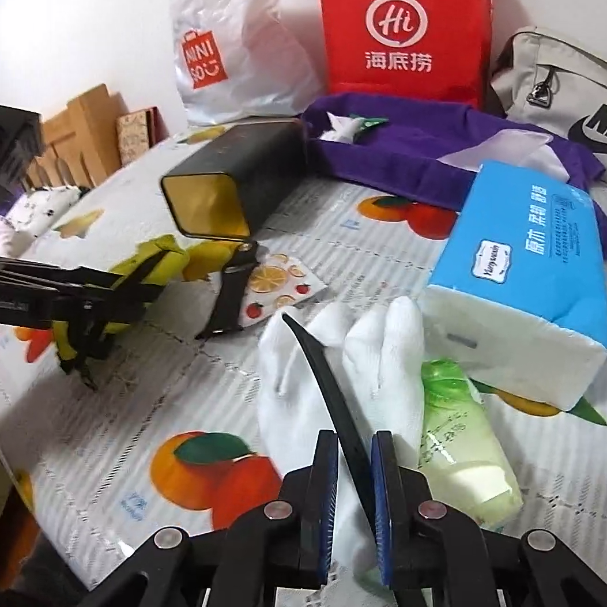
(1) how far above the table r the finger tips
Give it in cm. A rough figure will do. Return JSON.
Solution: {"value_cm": 3}
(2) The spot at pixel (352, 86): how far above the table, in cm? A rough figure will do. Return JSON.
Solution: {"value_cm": 5}
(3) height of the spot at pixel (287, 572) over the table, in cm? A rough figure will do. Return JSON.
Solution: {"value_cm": 8}
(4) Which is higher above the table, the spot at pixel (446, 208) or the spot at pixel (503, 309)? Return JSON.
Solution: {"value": "spot at pixel (503, 309)"}
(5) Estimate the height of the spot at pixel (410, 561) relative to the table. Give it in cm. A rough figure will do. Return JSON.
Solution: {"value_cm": 8}
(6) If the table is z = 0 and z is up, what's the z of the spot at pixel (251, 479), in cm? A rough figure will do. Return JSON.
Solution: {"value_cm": 0}
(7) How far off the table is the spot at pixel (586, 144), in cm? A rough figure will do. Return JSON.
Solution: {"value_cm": 4}
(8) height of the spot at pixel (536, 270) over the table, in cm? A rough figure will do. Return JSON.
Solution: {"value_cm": 6}
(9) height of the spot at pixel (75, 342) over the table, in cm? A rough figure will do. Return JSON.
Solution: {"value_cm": 4}
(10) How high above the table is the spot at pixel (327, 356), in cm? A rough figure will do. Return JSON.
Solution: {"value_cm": 4}
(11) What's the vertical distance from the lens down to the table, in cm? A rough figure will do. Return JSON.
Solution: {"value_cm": 16}
